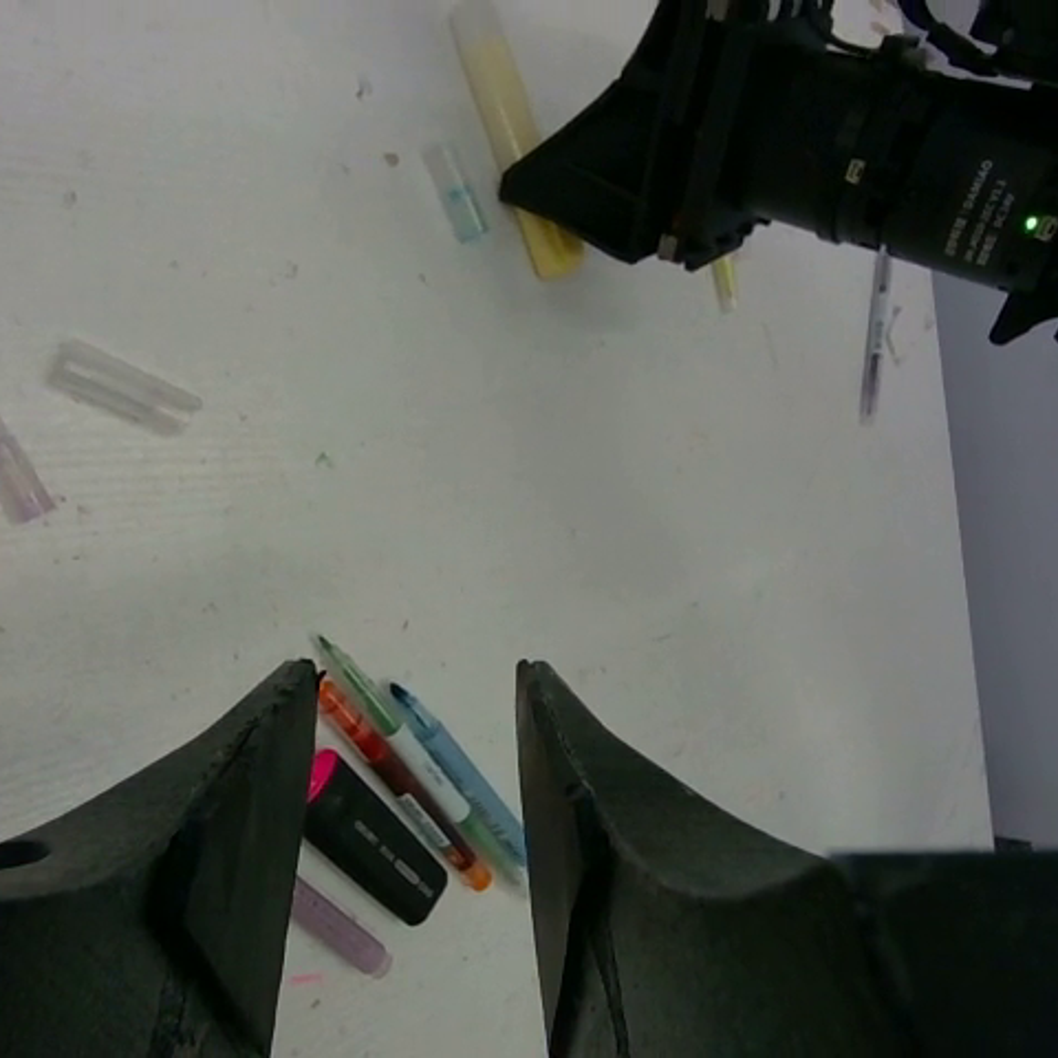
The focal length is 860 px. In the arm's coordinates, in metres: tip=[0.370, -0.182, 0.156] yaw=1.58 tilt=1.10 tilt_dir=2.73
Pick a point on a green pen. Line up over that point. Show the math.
Green pen: at (375, 704)
Spot straight below the gripper: (142, 655)
Offset right in the picture: about 0.082 m
Offset up in the picture: about -0.019 m
Picture right, in the arm's axes = (cos(yaw), sin(yaw)) = (cos(1.58), sin(1.58)) = (-0.009, 1.000)
Picture up, in the arm's axes = (-sin(yaw), cos(yaw)) = (-1.000, -0.009)
Move = offset right * picture right + offset up * picture up = 0.082 * (-0.009, 1.000) + (-0.019) * (-1.000, -0.009) = (0.018, 0.082) m
Target = tip + move = (0.370, -0.182) + (0.018, 0.082) = (0.388, -0.100) m
Distance to move = sqrt(0.018^2 + 0.082^2) = 0.084 m
Already lined up (within 0.02 m)? 0.084 >= 0.02, so no
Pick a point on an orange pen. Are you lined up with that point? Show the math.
Orange pen: at (419, 805)
Spot straight below the gripper: (142, 655)
Offset right in the picture: about 0.101 m
Offset up in the picture: about -0.056 m
Picture right, in the arm's axes = (cos(yaw), sin(yaw)) = (cos(1.58), sin(1.58)) = (-0.009, 1.000)
Picture up, in the arm's axes = (-sin(yaw), cos(yaw)) = (-1.000, -0.009)
Move = offset right * picture right + offset up * picture up = 0.101 * (-0.009, 1.000) + (-0.056) * (-1.000, -0.009) = (0.055, 0.102) m
Target = tip + move = (0.370, -0.182) + (0.055, 0.102) = (0.425, -0.080) m
Distance to move = sqrt(0.055^2 + 0.102^2) = 0.116 m
Lined up (within 0.02 m)? 0.116 >= 0.02, so no
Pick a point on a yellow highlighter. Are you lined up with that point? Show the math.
Yellow highlighter: at (501, 100)
Spot straight below the gripper: (142, 655)
Offset right in the picture: about 0.144 m
Offset up in the picture: about 0.239 m
Picture right, in the arm's axes = (cos(yaw), sin(yaw)) = (cos(1.58), sin(1.58)) = (-0.009, 1.000)
Picture up, in the arm's axes = (-sin(yaw), cos(yaw)) = (-1.000, -0.009)
Move = offset right * picture right + offset up * picture up = 0.144 * (-0.009, 1.000) + 0.239 * (-1.000, -0.009) = (-0.240, 0.142) m
Target = tip + move = (0.370, -0.182) + (-0.240, 0.142) = (0.130, -0.040) m
Distance to move = sqrt((-0.240)^2 + 0.142^2) = 0.279 m
Lined up (within 0.02 m)? 0.279 >= 0.02, so no
